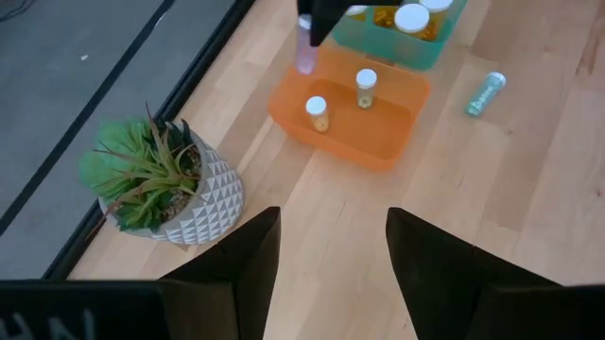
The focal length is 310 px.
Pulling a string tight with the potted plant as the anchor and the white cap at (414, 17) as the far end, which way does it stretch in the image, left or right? Right.
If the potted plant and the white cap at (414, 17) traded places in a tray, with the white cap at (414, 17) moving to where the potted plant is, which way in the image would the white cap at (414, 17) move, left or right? Left.
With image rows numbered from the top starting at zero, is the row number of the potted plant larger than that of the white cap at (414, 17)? Yes.
